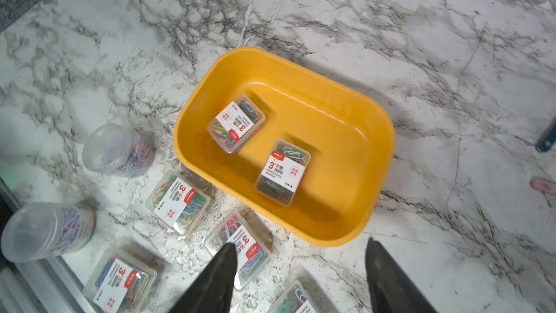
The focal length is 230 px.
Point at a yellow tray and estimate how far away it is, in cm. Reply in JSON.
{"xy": [317, 114], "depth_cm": 33.3}
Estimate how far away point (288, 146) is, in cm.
29.8
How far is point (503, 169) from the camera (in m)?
0.299
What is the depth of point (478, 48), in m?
0.357
